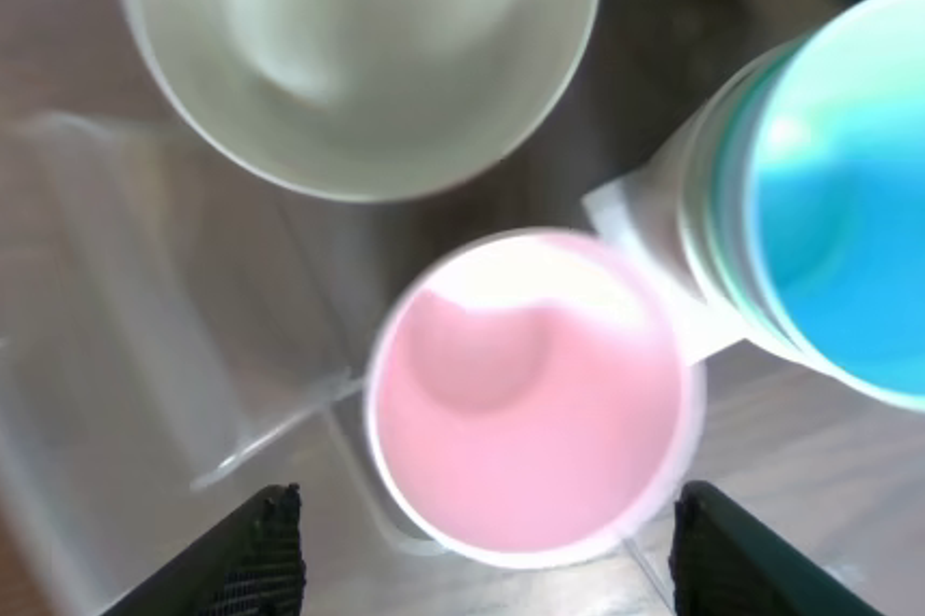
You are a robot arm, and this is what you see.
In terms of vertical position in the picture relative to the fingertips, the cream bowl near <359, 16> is further up.
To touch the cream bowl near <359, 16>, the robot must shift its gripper 0.03 meters to the left, 0.05 meters up and 0.16 meters forward.
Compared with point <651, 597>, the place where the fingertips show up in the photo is higher.
